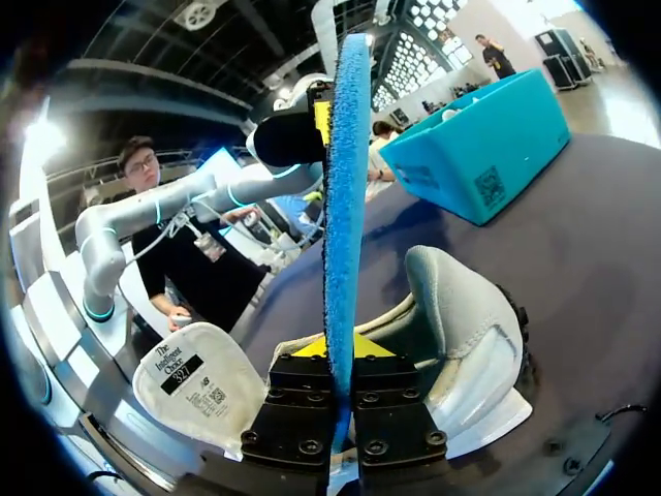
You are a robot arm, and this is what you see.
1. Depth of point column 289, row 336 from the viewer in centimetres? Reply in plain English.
Roughly 39cm.
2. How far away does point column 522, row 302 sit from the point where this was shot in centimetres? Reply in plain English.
14cm from the camera.
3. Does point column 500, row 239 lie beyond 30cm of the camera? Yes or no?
no
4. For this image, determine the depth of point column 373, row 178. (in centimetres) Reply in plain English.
It's about 136cm away.
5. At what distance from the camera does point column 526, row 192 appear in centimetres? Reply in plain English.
About 22cm.
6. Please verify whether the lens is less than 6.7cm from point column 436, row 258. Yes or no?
no
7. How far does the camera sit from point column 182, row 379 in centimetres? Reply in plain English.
About 9cm from the camera.
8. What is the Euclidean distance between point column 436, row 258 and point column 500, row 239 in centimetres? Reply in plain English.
Roughly 19cm.
